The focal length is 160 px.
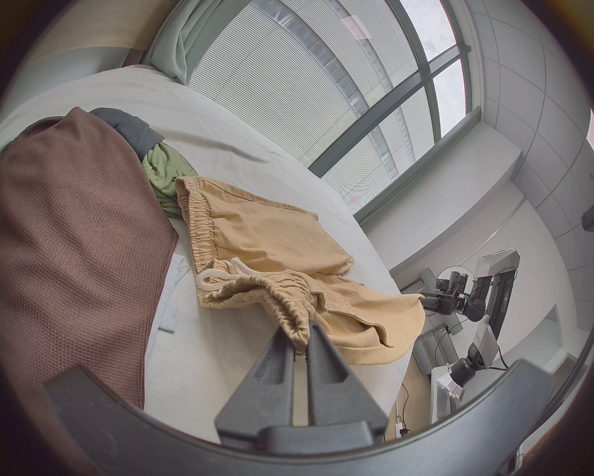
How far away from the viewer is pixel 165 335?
10.8cm

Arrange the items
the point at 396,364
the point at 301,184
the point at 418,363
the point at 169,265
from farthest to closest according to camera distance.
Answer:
the point at 418,363
the point at 301,184
the point at 396,364
the point at 169,265

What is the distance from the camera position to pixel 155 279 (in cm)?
11.4

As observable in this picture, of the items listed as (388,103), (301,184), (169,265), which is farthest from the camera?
(388,103)

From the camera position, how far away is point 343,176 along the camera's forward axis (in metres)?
1.564

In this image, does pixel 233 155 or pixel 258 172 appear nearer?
pixel 233 155

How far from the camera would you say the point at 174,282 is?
0.137 m

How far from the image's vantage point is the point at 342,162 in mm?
1432

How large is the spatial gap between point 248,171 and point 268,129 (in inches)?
34.81

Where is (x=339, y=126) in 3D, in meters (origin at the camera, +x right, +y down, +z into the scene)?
(0.369, -0.973, 1.187)

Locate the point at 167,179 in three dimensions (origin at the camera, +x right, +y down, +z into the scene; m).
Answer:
(-0.178, -0.082, 0.176)

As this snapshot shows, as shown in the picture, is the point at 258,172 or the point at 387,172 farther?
the point at 387,172

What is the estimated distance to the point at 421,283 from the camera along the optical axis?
6.222 ft

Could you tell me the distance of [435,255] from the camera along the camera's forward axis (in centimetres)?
188.8

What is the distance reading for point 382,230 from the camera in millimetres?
1949

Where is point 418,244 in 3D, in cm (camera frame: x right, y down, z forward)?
(149.0, 7.6, 166.0)

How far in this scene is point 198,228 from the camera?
0.170 meters

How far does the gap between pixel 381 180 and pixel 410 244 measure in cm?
86.7

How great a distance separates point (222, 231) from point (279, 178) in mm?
456

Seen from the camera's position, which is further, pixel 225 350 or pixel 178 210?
pixel 178 210

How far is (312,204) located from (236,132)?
17.46 inches

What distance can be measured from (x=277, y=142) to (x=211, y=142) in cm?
96.4

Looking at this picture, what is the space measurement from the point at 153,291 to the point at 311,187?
884 mm
